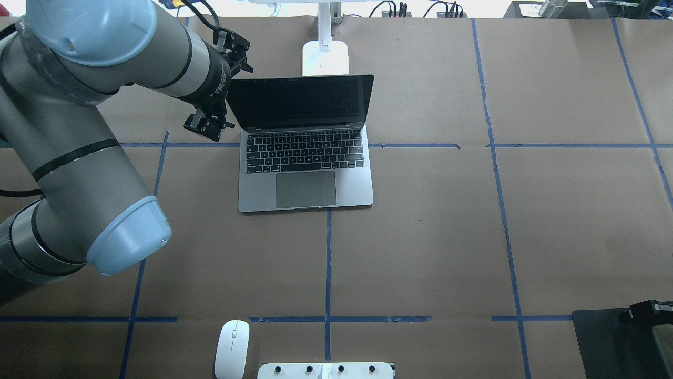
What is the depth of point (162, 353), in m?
0.731
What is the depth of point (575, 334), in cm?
75.2
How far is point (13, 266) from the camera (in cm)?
34.1
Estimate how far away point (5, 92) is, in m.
0.295
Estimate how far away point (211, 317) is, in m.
0.760
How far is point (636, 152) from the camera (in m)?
0.898
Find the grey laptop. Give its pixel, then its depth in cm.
(302, 141), 89.3 cm
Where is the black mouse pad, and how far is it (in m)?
(617, 342), 0.744 m
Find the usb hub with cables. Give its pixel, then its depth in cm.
(402, 12), 112.8 cm
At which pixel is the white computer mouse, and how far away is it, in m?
(232, 351), 0.710 m
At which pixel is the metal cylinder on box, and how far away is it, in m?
(549, 9), 1.077 m
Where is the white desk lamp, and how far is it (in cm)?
(326, 56), 96.8 cm
